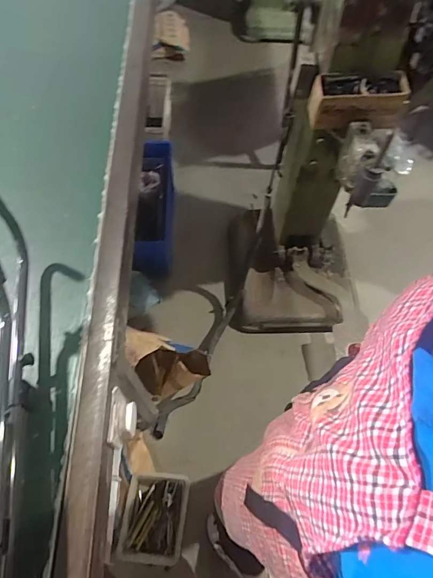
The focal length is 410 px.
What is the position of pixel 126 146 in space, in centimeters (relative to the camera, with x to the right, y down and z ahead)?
(-19.6, -31.1, 89.0)

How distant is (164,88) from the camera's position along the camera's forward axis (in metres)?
2.007

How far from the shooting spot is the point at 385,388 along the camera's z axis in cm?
28.9

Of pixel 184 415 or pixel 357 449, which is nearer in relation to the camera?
pixel 357 449

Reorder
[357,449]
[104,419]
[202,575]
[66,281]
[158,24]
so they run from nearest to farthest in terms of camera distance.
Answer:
[357,449]
[104,419]
[66,281]
[202,575]
[158,24]

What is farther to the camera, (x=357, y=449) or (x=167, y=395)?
(x=167, y=395)

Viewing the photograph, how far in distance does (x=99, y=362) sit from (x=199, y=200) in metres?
1.297

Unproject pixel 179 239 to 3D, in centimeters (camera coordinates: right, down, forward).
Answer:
(-15.7, -21.2, 174.4)

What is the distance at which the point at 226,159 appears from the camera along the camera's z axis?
2.031 metres

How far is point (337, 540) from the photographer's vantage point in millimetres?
270

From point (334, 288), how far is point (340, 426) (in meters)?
1.262

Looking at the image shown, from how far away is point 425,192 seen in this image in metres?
1.925

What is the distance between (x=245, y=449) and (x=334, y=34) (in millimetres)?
1166

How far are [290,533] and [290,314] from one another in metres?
1.096

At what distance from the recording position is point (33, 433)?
611mm

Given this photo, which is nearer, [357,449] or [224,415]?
[357,449]

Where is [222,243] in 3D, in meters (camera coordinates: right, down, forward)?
(0.027, -0.202, 1.800)

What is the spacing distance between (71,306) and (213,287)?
37.87 inches

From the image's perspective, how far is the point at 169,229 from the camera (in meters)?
1.738

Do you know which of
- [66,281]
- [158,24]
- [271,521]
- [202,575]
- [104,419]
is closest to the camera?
[271,521]

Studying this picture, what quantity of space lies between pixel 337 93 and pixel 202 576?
1.345m

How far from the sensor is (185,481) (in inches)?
49.78

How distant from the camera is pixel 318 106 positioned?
37.18 inches
